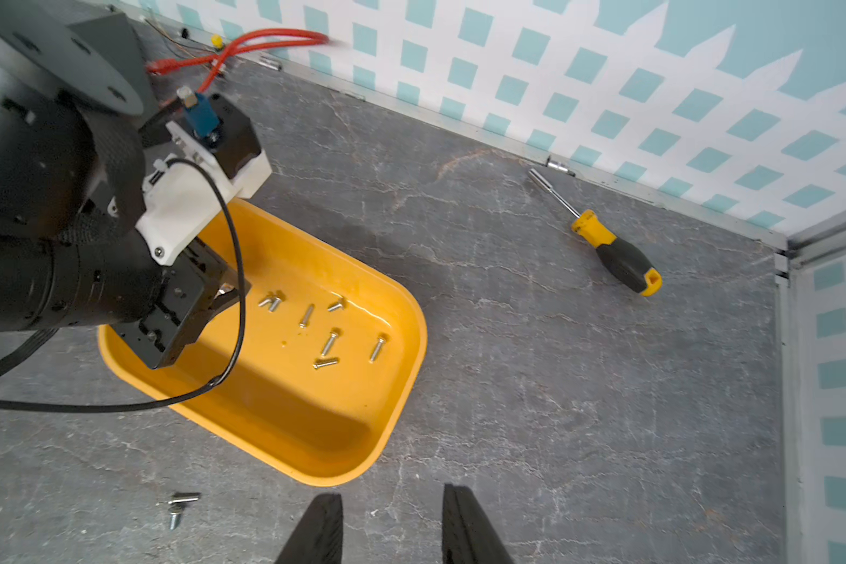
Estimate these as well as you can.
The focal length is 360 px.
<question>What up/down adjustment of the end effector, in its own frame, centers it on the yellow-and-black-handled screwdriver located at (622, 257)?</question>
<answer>3.7 centimeters down</answer>
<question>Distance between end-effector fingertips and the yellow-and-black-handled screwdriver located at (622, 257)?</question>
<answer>Roughly 40.3 centimeters</answer>
